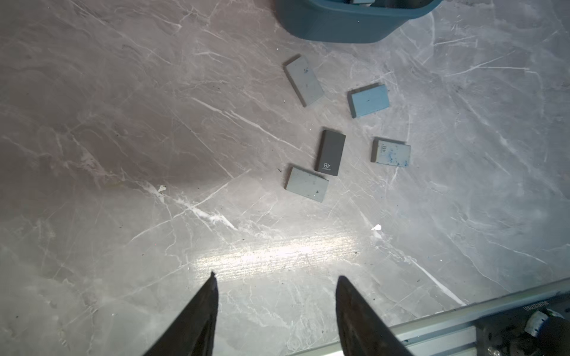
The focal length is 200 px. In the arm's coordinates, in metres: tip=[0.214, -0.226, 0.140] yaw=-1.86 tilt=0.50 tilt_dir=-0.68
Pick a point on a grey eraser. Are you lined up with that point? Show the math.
Grey eraser: pixel (301, 77)
Going straight down, the gripper lands at: (255, 222)
Offset right in the image ≈ 0.048 m
Offset up in the image ≈ 0.146 m
Image right, in the arm's axes = (cos(yaw), sin(yaw)) = (cos(-1.86), sin(-1.86)) = (-0.285, -0.958)
Image up, in the arm's axes = (-sin(yaw), cos(yaw)) = (0.958, -0.285)
Move = offset right * image right + offset up * image up = 0.048 * (-0.285, -0.958) + 0.146 * (0.958, -0.285) = (0.126, -0.088) m
Target = tip + move = (0.214, -0.226) + (0.126, -0.088) = (0.340, -0.314) m
Length of the move = sqrt(0.126^2 + (-0.088)^2) = 0.154 m
Lined up (within 0.02 m)? 0.154 >= 0.02, so no
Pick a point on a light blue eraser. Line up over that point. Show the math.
Light blue eraser: pixel (369, 100)
Going straight down, the gripper lands at: (255, 222)
Offset right in the image ≈ 0.128 m
Offset up in the image ≈ 0.127 m
Image right, in the arm's axes = (cos(yaw), sin(yaw)) = (cos(-1.86), sin(-1.86)) = (-0.285, -0.958)
Image up, in the arm's axes = (-sin(yaw), cos(yaw)) = (0.958, -0.285)
Move = offset right * image right + offset up * image up = 0.128 * (-0.285, -0.958) + 0.127 * (0.958, -0.285) = (0.085, -0.159) m
Target = tip + move = (0.214, -0.226) + (0.085, -0.159) = (0.299, -0.385) m
Length of the move = sqrt(0.085^2 + (-0.159)^2) = 0.180 m
Lined up already (within 0.02 m)? 0.180 >= 0.02, so no
